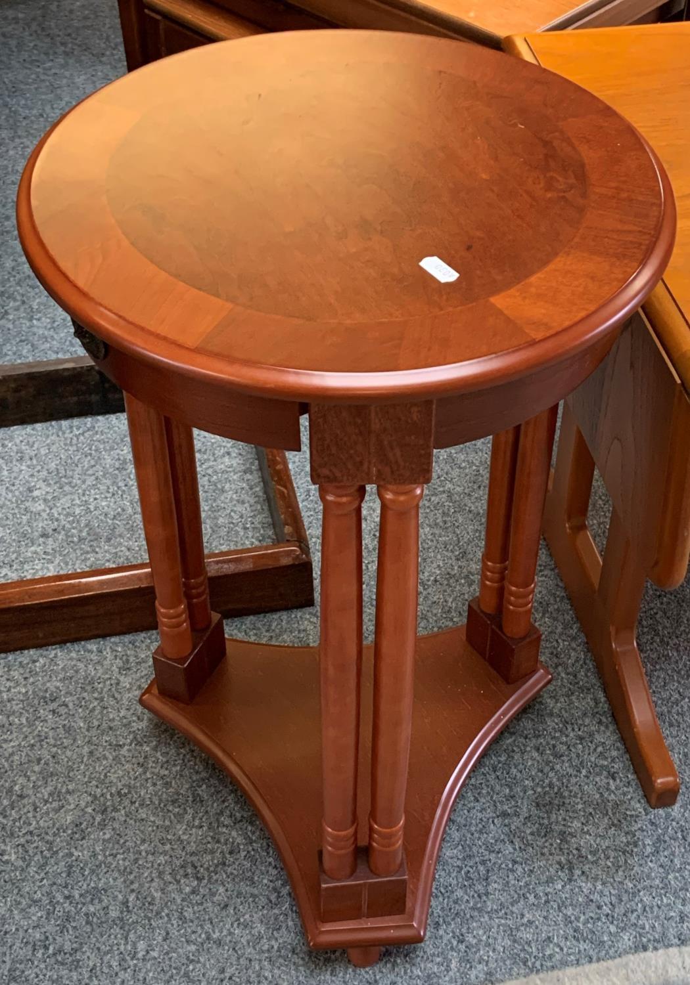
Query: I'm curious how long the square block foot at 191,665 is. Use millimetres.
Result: close to 85 mm
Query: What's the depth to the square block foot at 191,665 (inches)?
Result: Approximately 58.9 in.
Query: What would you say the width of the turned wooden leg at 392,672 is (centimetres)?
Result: I'd put it at 2.8 cm.
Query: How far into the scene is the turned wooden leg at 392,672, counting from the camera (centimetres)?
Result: Maybe 119.0 cm.
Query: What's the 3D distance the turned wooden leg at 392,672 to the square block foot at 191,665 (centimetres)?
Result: Estimated: 35.5 cm.
